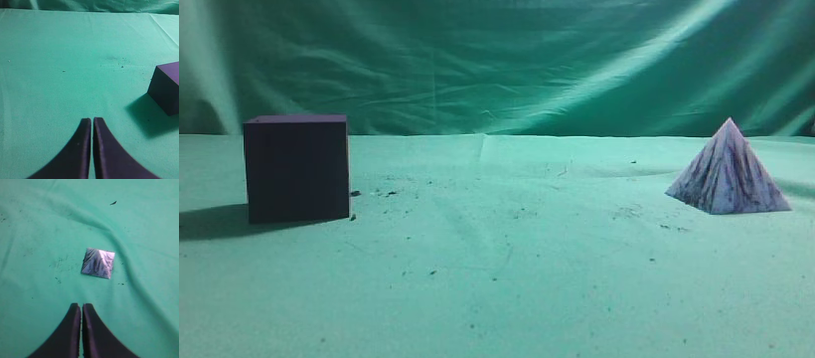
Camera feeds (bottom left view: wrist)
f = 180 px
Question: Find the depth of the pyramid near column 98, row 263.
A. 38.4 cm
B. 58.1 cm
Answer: A

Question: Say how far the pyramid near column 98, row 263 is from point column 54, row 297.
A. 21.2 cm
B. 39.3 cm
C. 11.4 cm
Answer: C

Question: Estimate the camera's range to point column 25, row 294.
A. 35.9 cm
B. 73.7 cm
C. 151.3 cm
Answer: A

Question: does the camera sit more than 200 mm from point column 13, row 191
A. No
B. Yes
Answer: B

